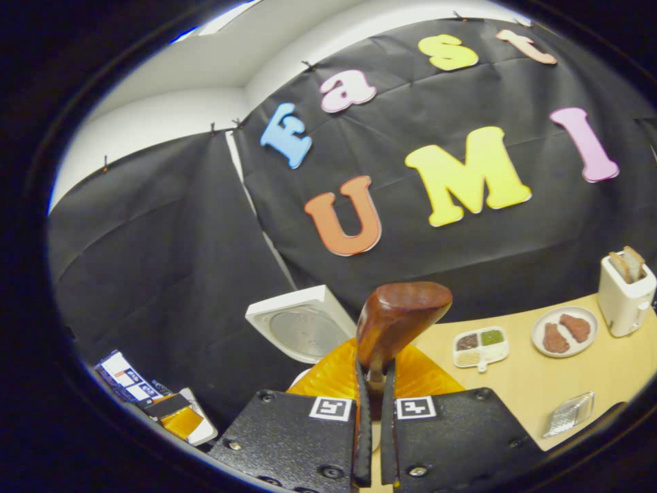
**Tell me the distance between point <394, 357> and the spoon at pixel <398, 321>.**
4.8 centimeters.

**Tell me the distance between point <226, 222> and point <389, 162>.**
82.6 centimeters.

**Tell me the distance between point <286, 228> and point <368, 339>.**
93.8 centimeters.

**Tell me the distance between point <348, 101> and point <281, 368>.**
163.9 centimeters.

